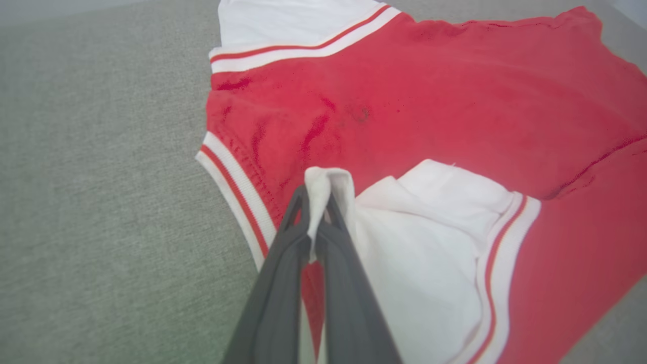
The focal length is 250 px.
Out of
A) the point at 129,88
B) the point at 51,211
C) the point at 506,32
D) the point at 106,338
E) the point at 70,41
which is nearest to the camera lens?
the point at 106,338

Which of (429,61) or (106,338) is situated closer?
(106,338)

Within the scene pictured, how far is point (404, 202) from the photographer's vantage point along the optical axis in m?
0.140

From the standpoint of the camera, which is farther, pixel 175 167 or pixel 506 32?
pixel 506 32

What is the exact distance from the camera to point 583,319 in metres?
0.128

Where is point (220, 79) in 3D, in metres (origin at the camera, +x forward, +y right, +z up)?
(0.170, -0.071, 0.065)

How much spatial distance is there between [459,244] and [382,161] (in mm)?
64

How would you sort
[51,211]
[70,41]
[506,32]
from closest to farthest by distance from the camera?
[51,211] → [70,41] → [506,32]

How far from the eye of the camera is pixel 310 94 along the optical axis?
170 mm

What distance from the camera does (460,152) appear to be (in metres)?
0.168

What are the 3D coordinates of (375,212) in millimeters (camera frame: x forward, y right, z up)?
(132, 28, -21)

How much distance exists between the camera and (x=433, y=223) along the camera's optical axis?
0.136 metres

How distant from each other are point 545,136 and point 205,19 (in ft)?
0.974

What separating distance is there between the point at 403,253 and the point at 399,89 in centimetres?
12.2

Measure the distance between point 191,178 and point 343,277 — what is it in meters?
0.111

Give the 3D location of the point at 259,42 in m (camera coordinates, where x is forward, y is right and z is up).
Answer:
(0.197, -0.051, 0.105)

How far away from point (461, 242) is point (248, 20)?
0.233 metres

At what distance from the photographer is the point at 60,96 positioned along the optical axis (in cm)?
15.7

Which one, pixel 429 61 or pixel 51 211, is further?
pixel 429 61

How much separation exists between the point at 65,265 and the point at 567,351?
0.853 ft

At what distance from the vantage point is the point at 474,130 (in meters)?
0.179

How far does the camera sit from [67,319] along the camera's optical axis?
10.2 cm

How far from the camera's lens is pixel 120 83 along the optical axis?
0.166 metres
